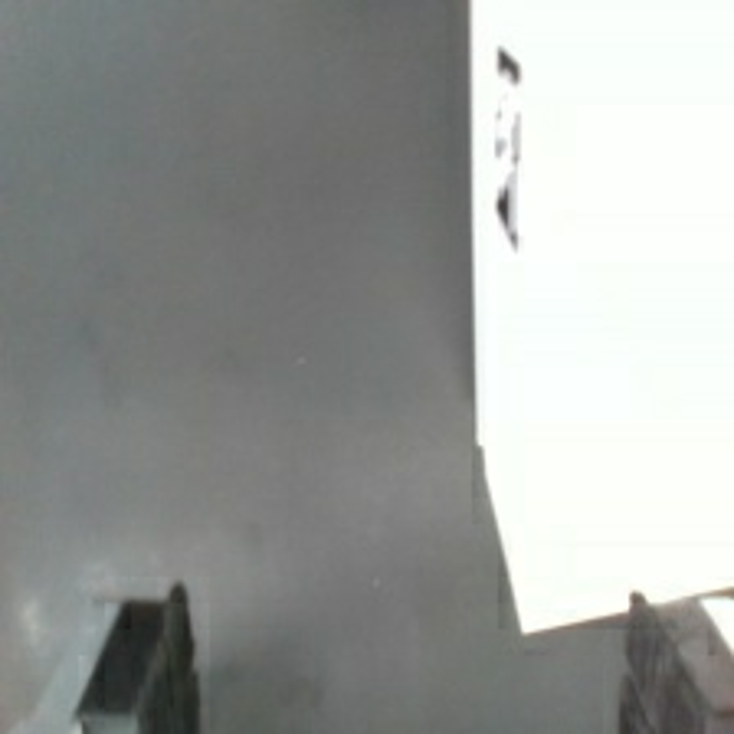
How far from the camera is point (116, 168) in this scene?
0.404 feet

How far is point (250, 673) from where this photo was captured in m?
0.163

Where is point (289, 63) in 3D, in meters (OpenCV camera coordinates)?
(-0.019, -0.038, 0.119)

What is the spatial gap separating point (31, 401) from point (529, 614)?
129 millimetres

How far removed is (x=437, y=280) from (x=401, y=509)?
0.133 ft

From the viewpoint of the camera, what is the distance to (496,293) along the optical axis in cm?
11.3

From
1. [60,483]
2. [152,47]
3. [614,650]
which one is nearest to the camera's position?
[152,47]

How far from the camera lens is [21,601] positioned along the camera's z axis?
15.3 cm

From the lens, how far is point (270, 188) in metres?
0.126

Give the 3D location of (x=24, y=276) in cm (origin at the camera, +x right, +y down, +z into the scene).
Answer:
(-8.6, -1.2, 12.8)

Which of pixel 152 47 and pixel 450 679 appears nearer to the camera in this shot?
pixel 152 47

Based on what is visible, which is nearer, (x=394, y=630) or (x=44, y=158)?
(x=44, y=158)

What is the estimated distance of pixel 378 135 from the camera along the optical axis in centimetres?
12.4

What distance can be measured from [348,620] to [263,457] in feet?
0.133

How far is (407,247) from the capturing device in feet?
0.428

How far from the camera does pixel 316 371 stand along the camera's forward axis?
0.452ft

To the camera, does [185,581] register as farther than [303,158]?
Yes

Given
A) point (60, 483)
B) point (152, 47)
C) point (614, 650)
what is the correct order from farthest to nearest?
point (614, 650), point (60, 483), point (152, 47)

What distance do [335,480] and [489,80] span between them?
0.240ft

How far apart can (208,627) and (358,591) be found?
4.6 cm

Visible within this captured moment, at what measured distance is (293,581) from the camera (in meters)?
0.154

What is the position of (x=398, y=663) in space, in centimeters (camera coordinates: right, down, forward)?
(0.8, 5.4, 16.4)

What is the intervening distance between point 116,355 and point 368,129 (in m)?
0.073
